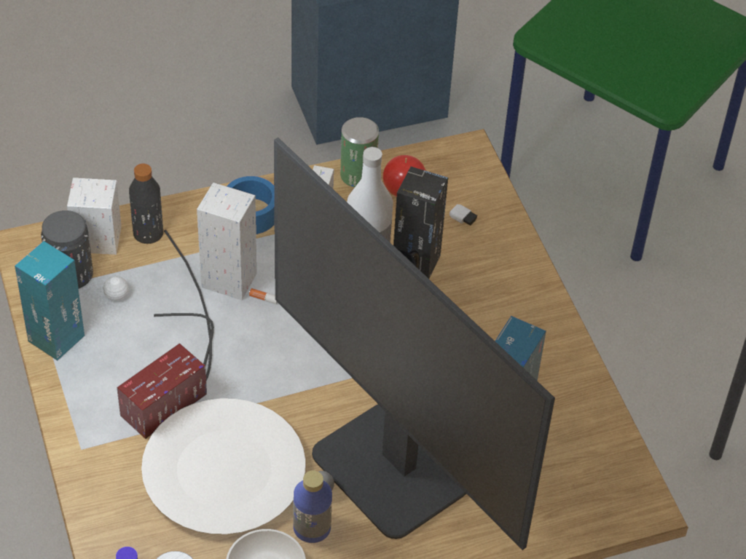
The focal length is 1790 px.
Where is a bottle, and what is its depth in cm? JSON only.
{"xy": [146, 206], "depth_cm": 306.8}
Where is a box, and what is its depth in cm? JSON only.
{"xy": [227, 241], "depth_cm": 296.1}
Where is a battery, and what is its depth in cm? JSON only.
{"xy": [262, 295], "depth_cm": 305.9}
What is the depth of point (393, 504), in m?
2.799
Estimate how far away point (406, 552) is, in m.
2.756
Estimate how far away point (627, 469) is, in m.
2.870
